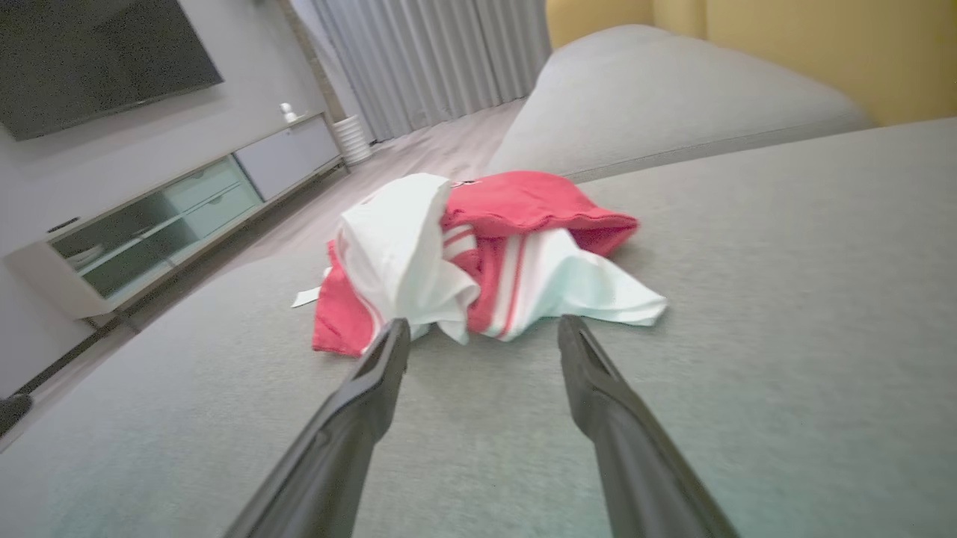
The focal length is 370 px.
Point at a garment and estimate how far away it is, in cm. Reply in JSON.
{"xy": [476, 255], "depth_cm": 21.8}
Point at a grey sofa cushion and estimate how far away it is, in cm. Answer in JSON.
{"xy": [649, 99], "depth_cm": 59.7}
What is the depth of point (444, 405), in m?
0.194
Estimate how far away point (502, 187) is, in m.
0.258
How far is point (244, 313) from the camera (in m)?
0.382
